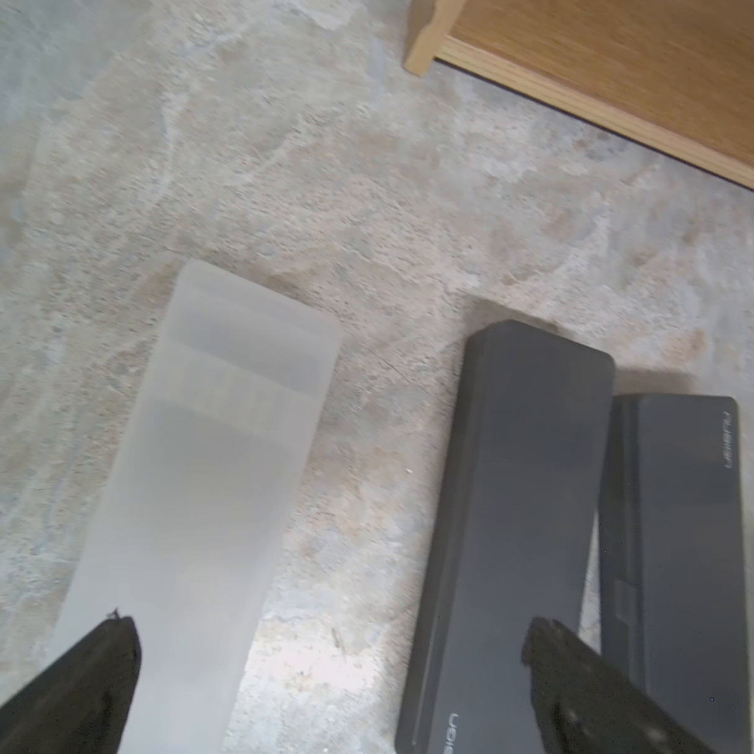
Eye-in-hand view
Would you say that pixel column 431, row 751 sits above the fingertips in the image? No.
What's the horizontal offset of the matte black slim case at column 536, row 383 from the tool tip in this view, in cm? 8.9 centimeters to the right.
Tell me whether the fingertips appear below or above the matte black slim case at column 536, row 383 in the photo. Below.
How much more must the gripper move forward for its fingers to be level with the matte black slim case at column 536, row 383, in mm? Roughly 108 millimeters.
